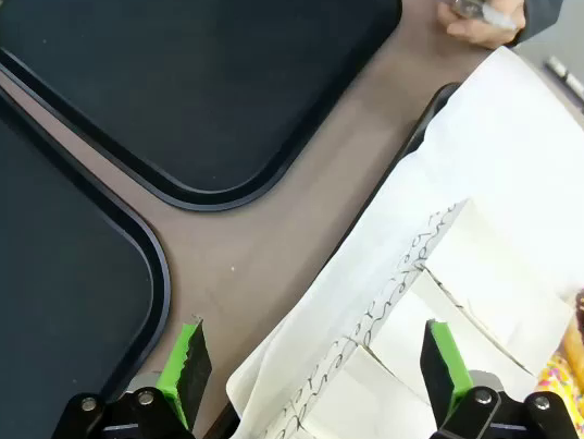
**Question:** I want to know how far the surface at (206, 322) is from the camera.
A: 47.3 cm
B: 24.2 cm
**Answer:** B

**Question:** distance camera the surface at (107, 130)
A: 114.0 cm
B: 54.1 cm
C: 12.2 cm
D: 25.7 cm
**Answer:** D

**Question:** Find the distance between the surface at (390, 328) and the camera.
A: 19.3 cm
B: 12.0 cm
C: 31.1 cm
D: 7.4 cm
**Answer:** A

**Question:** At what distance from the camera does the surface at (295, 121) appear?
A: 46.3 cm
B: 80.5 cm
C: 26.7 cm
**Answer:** C

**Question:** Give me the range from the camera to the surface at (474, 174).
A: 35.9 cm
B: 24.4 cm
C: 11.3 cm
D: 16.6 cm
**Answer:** B

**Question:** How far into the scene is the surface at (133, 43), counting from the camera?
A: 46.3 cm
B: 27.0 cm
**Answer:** B

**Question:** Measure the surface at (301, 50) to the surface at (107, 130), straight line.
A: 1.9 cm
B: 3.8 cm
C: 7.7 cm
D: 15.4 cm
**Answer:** D

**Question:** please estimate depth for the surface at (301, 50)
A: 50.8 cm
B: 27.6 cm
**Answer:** B

